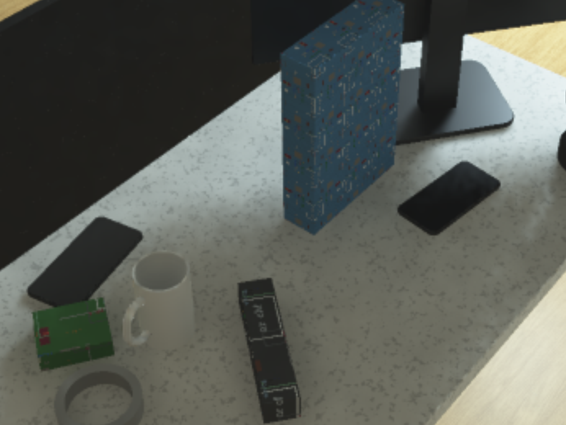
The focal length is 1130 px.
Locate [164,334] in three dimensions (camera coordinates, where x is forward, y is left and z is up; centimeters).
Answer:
(137.4, 14.0, -14.4)

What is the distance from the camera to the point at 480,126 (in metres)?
1.676

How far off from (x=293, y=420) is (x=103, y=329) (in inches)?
10.08

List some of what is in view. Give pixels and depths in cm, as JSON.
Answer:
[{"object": "box", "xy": [72, 334], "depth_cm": 137.9}, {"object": "phone", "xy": [85, 263], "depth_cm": 149.0}, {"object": "mug", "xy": [164, 308], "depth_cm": 134.2}]

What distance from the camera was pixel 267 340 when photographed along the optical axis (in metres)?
1.352

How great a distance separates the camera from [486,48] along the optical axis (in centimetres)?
183.8

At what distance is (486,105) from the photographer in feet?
5.618

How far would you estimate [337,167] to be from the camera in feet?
4.907

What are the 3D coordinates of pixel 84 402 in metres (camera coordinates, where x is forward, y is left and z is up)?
(1.342, 0.228, -0.218)

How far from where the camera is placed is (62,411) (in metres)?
1.305

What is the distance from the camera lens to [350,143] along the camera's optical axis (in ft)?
4.902

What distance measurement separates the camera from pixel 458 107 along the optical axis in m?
1.710
